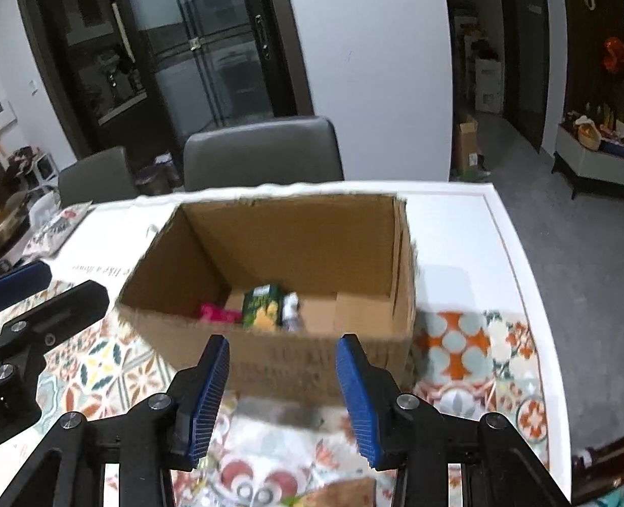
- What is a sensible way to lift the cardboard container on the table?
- Support it from underneath, keeping it level.
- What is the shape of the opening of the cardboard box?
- Roughly rectangular.
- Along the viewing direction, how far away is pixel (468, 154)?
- 1238 mm
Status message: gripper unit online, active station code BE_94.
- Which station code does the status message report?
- BE_94
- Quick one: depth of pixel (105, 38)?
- 1829 mm
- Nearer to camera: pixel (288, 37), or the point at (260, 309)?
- the point at (260, 309)
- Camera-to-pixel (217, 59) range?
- 1202 mm
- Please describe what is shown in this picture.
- An open cardboard box holding a few small items stands on a white table with a colourful patterned covering, with black and blue gripper fingers in the foreground and grey chairs and a doorway behind.
